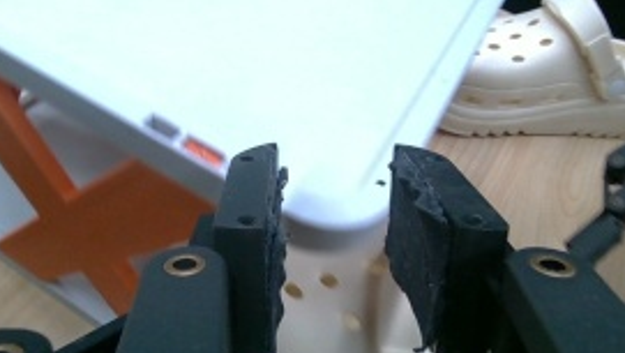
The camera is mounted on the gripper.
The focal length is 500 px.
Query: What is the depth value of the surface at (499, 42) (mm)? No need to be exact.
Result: In camera coordinates, the surface at (499, 42) has a depth of 418 mm.
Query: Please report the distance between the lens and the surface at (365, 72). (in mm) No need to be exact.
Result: The camera is separated from the surface at (365, 72) by 171 mm.
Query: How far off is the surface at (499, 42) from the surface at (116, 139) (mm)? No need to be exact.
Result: The actual distance between the surface at (116, 139) and the surface at (499, 42) is close to 364 mm.
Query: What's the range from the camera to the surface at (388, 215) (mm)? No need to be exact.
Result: The distance from the camera to the surface at (388, 215) is 125 mm.
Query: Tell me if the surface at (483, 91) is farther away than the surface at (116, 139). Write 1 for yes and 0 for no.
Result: 1
